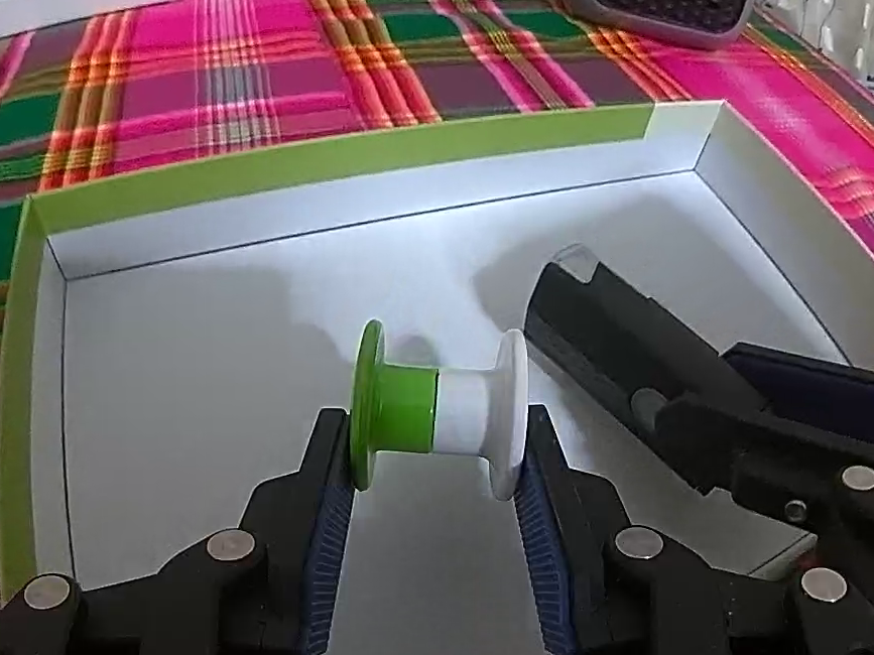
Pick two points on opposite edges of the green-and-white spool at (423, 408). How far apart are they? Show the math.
Actual span ≈ 3.0 cm
Edge pixels: (352, 404), (526, 415)
Apparent span = √((526 - 352)² + (415 - 404)²) = 174 px
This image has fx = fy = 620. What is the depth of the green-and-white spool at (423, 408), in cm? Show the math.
Distance = focal length × actual span / apparent span = 620 × 3.0 / 174 = 10.7 cm
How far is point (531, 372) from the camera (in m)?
0.166
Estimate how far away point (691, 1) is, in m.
0.309
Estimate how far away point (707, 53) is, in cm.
33.9
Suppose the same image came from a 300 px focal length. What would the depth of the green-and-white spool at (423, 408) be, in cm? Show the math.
Distance = focal length × actual span / apparent span = 300 × 3.0 / 174 = 5.2 cm
